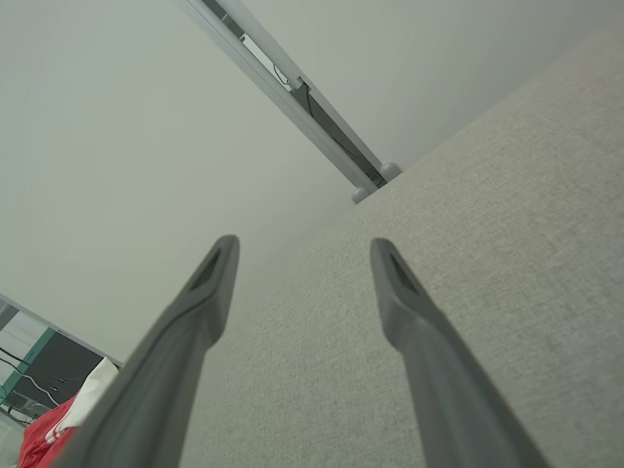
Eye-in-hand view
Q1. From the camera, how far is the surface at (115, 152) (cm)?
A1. 77

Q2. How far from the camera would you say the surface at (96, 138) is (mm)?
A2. 757

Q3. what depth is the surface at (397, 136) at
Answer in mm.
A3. 727

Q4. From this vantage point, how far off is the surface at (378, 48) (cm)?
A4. 65

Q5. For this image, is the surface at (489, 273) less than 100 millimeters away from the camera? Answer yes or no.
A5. no

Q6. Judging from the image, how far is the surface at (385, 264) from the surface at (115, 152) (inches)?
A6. 33

